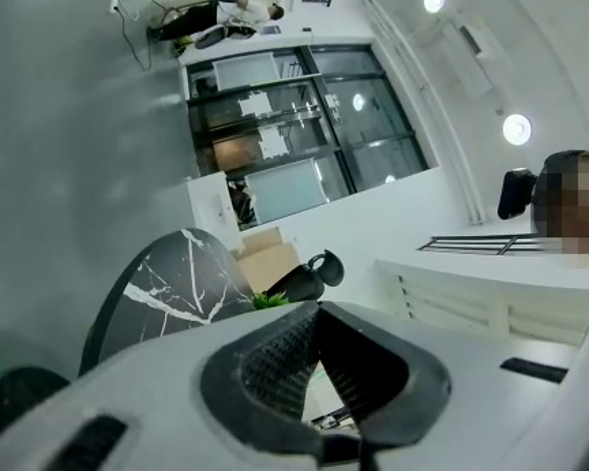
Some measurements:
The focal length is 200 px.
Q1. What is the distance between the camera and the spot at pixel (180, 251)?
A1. About 0.23 m.

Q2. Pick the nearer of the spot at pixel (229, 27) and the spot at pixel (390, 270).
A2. The spot at pixel (229, 27).

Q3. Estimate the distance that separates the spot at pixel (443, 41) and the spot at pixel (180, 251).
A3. About 5.63 m.

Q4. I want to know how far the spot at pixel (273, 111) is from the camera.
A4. About 3.50 m.

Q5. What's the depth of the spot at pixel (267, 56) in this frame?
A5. About 3.51 m.

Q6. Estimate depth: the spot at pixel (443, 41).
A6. About 2.49 m.

